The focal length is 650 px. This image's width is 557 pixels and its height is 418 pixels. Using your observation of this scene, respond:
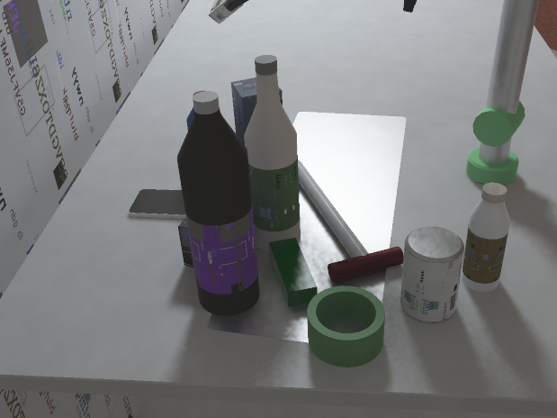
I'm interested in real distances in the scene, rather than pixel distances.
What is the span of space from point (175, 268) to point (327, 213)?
25.7cm

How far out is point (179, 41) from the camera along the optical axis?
179.9 cm

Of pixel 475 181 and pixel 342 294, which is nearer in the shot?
pixel 342 294

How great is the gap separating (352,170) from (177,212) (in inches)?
12.98

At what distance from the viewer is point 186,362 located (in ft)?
2.752

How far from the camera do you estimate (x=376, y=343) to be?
818 millimetres

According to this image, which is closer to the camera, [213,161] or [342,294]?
[213,161]

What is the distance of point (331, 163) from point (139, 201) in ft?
1.187

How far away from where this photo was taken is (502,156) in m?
1.122

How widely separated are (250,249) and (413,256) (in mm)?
211

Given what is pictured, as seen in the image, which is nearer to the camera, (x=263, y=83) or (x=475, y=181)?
(x=263, y=83)

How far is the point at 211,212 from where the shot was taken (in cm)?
80.5

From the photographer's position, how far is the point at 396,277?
0.954 meters

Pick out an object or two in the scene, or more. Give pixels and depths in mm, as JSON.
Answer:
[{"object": "bottle", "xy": [219, 211], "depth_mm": 804}, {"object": "block", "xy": [292, 271], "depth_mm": 934}]

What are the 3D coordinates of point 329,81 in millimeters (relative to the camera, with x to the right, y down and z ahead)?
(120, -298, 1529)

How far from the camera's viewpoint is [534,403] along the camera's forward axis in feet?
2.535

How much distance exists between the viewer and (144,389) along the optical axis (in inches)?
32.44

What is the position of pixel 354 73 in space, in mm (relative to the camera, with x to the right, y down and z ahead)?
(180, -323, 1560)
